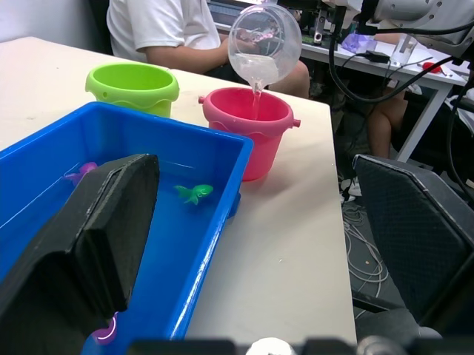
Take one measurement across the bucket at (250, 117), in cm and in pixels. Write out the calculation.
True size ≈ 11.1 cm
Edge pixels: (231, 87), (275, 156)
Apparent size = √((275 - 231)² + (156 - 87)²) = 82 px
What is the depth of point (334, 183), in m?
0.402
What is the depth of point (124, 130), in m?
0.324
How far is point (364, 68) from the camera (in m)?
1.093
